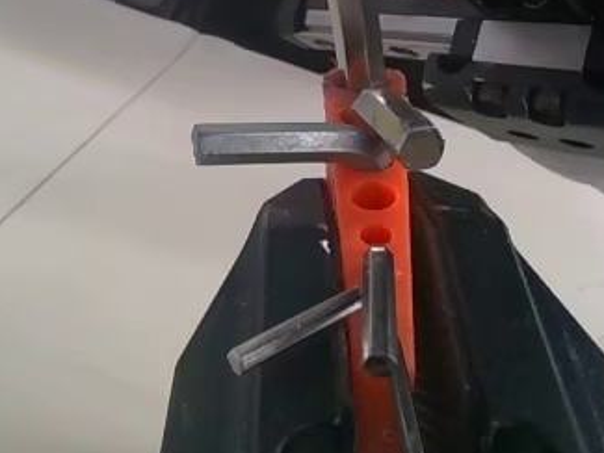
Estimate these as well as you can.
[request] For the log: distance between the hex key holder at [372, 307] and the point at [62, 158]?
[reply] 0.391 m
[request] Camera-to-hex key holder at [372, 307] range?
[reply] Looks like 0.069 m.
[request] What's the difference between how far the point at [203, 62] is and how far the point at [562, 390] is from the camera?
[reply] The gap is 0.586 m.
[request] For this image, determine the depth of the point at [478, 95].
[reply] That's 0.115 m.
